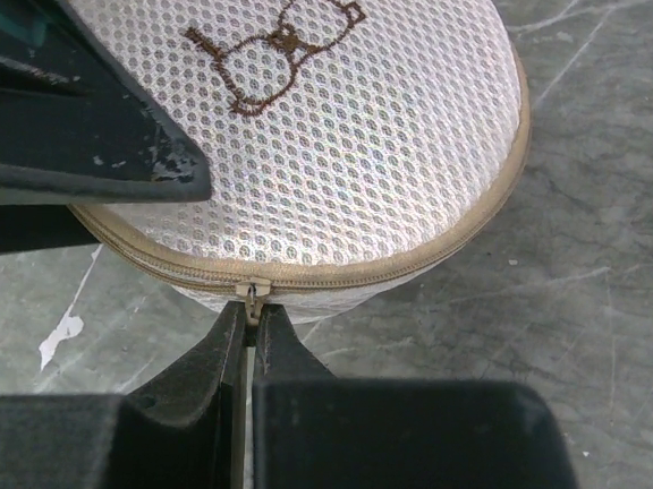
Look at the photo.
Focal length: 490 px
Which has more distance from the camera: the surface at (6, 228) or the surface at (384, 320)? From the camera's viewpoint, the farther of the surface at (384, 320) and the surface at (6, 228) is the surface at (384, 320).
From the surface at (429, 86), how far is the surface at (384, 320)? Taking depth into account, the surface at (429, 86) and the surface at (384, 320) are 132 millimetres apart.
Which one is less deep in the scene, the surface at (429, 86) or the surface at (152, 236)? Of the surface at (429, 86) and the surface at (152, 236), nearest the camera position is the surface at (152, 236).
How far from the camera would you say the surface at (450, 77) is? The surface at (450, 77) lies at roughly 162 millimetres from the camera.
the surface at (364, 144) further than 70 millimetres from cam yep
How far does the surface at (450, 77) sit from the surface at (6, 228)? Going straight from the surface at (6, 228) to the surface at (450, 77) covers 150 millimetres.
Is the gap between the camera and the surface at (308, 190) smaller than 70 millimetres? nope
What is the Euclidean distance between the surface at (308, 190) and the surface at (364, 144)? The vector from the surface at (308, 190) to the surface at (364, 144) has a length of 23 millimetres.
